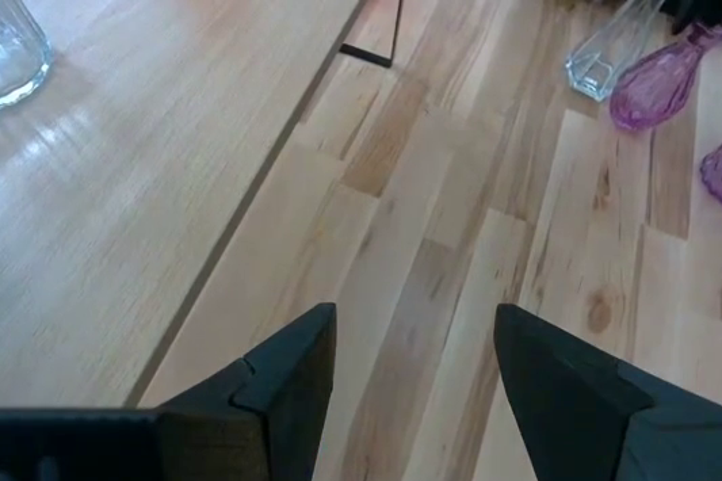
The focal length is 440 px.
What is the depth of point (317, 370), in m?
0.08
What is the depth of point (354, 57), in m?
0.44
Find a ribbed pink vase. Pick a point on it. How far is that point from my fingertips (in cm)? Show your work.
Where the fingertips would meet: pixel (422, 324), depth ~ 11.0 cm
Ribbed pink vase: pixel (654, 86), depth ~ 39.2 cm
Ahead = object depth - fingertip depth = 39.2 - 11.0 = 28.2 cm
Right of the fingertips ~ 23.6 cm
Down from the fingertips ~ -16.5 cm
Straight-line distance = sqrt(ahead**2 + right**2 + down**2) = sqrt(28.2**2 + 23.6**2 + (-16.5)**2) = 40.3 cm
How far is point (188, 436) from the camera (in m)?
0.04
